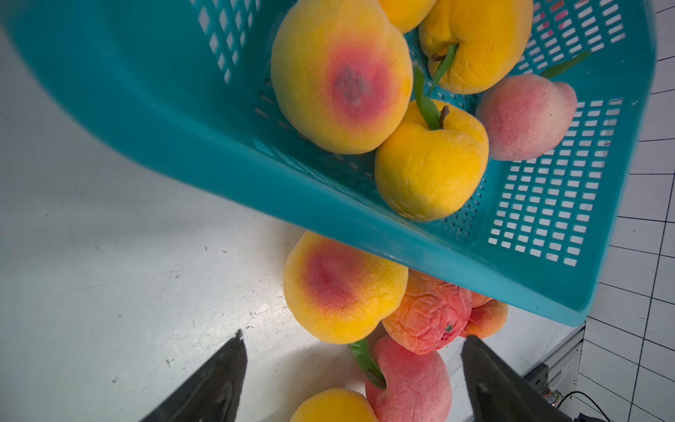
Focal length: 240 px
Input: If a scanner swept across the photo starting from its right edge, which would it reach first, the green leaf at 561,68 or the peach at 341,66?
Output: the green leaf
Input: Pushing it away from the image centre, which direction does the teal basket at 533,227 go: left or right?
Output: right
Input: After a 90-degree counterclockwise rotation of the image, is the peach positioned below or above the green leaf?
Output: below
